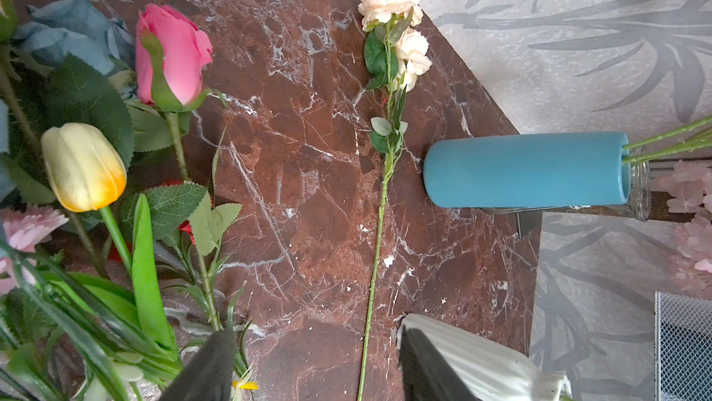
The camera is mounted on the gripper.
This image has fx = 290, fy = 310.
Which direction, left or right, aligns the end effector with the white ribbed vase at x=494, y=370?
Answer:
right
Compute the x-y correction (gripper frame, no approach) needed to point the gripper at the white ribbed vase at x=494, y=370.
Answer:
19.0 cm right and 22.4 cm down
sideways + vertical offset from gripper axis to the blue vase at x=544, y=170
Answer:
25.8 cm right and 5.4 cm down
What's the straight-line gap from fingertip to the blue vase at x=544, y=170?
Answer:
about 35.5 cm
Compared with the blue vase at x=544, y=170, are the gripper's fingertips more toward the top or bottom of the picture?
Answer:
bottom
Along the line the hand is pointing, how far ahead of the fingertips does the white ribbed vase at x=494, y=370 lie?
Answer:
about 13.0 cm
